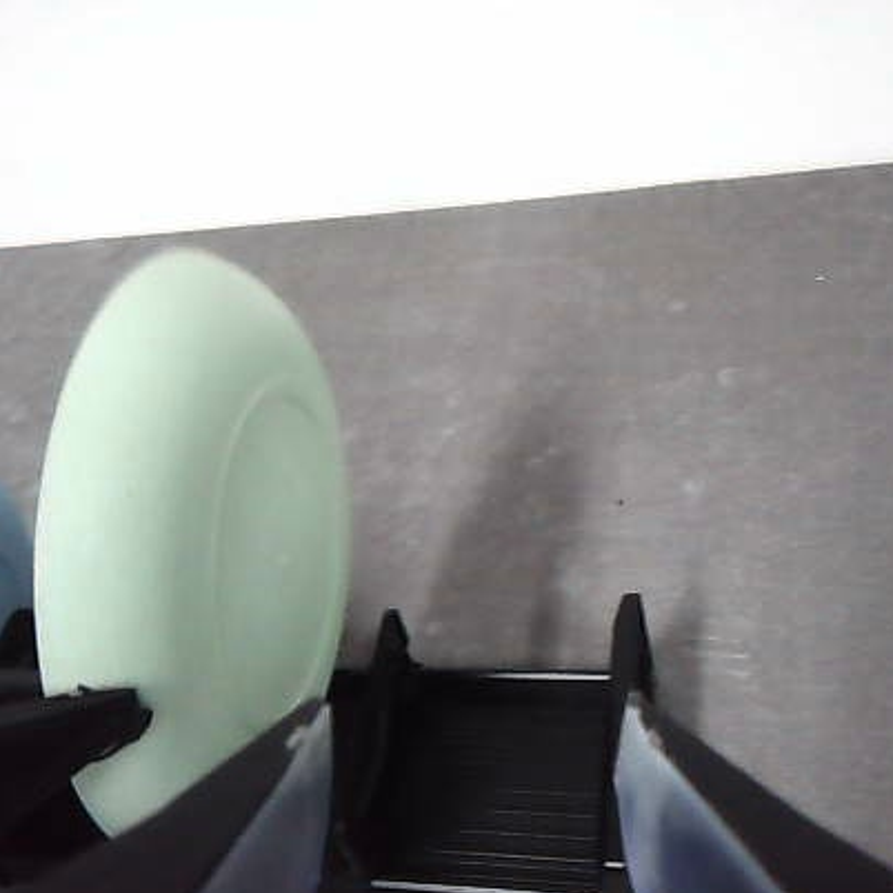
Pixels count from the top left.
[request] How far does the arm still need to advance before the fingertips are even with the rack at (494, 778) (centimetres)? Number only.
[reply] 28.5
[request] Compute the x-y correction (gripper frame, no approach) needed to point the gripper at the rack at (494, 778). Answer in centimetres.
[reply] right 0.7, down 20.2
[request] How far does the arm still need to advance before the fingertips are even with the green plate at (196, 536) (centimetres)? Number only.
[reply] 17.1
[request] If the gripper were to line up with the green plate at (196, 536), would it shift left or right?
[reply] left
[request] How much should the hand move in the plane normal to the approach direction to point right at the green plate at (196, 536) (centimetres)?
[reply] left 8.4, down 3.7
